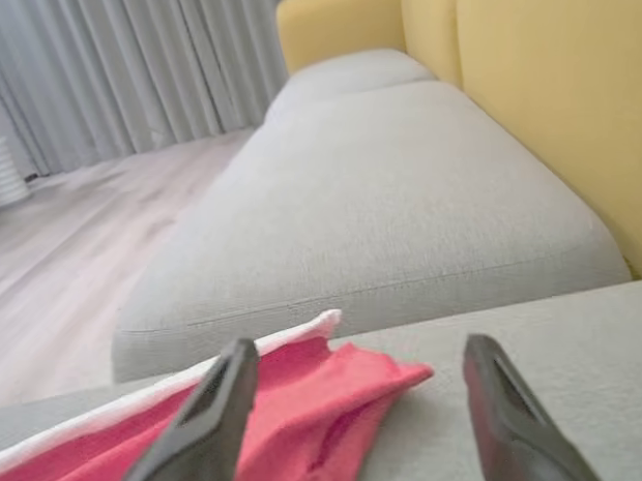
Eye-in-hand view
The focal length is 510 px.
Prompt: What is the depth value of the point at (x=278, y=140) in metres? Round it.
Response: Roughly 1.07 meters from the viewpoint.

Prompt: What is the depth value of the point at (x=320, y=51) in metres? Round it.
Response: Roughly 2.66 meters from the viewpoint.

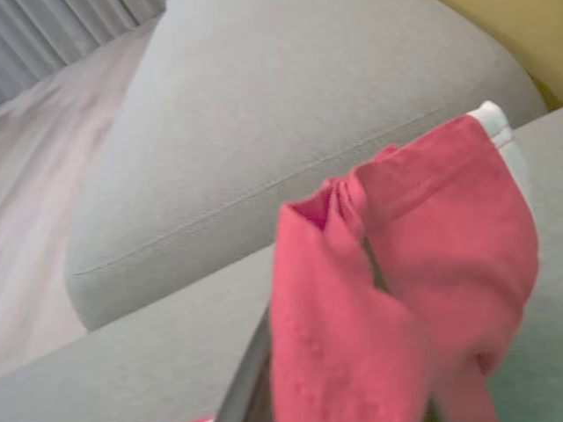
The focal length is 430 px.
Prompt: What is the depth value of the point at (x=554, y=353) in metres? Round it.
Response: Roughly 0.16 meters from the viewpoint.

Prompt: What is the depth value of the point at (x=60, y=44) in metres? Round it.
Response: Roughly 3.27 meters from the viewpoint.

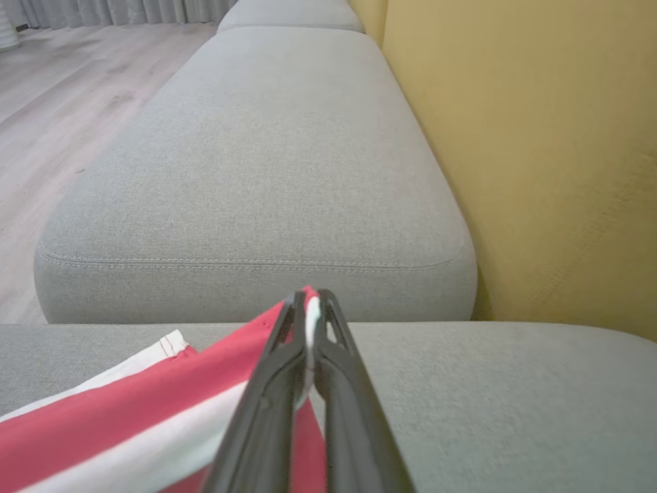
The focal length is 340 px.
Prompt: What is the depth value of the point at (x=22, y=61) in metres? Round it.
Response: Roughly 2.02 meters from the viewpoint.

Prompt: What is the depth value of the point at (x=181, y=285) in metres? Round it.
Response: Roughly 0.37 meters from the viewpoint.

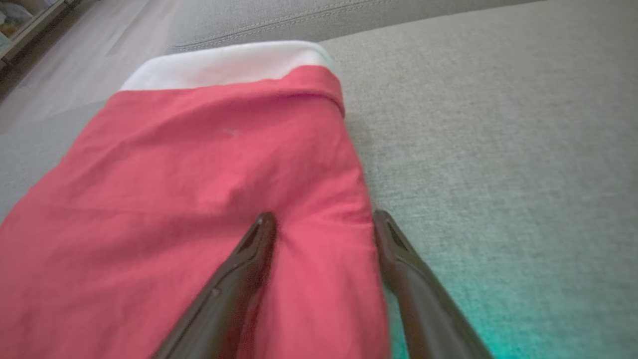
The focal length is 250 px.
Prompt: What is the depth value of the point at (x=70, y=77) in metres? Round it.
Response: Roughly 1.23 meters from the viewpoint.

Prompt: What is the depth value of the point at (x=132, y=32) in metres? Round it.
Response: Roughly 1.28 meters from the viewpoint.

